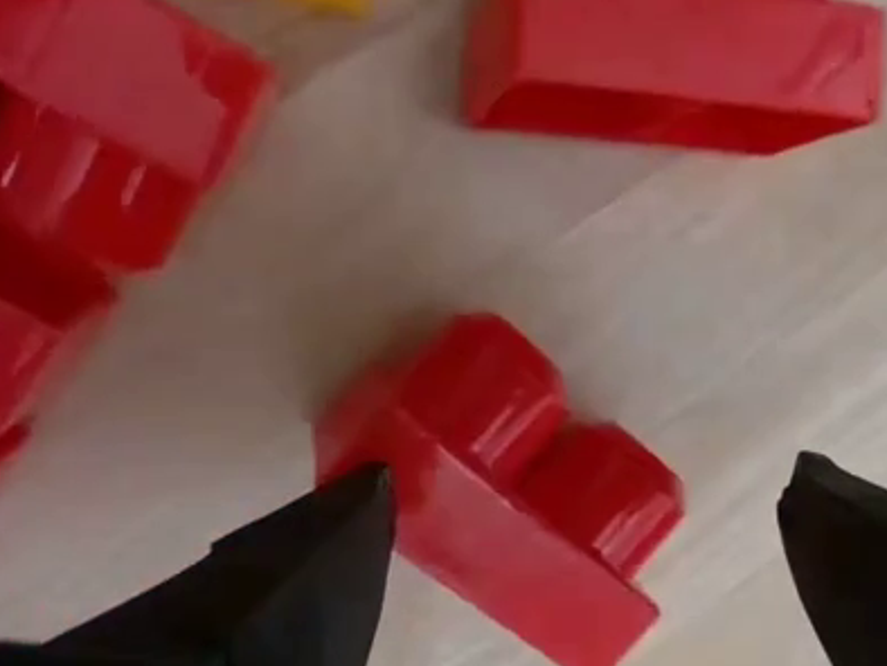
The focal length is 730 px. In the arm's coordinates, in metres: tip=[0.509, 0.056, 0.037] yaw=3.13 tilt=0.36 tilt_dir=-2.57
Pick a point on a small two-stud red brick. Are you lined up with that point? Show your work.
Small two-stud red brick: pixel (498, 482)
Spot straight below the gripper: (542, 451)
Offset right in the image ≈ -0.009 m
Offset up in the image ≈ -0.003 m
Image right, in the arm's axes = (cos(yaw), sin(yaw)) = (cos(3.13), sin(3.13)) = (-1.000, 0.012)
Image up, in the arm's axes = (-sin(yaw), cos(yaw)) = (-0.012, -1.000)
Move = offset right · image right + offset up · image up = -0.009 · (-1.000, 0.012) + (-0.003) · (-0.012, -1.000) = (0.009, 0.003) m
New position = tip + move = (0.509, 0.056) + (0.009, 0.003) = (0.518, 0.059) m
Distance to move = √(0.009² + 0.003²) = 0.009 m
Lined up (within 0.02 m)? 0.009 < 0.02, so yes
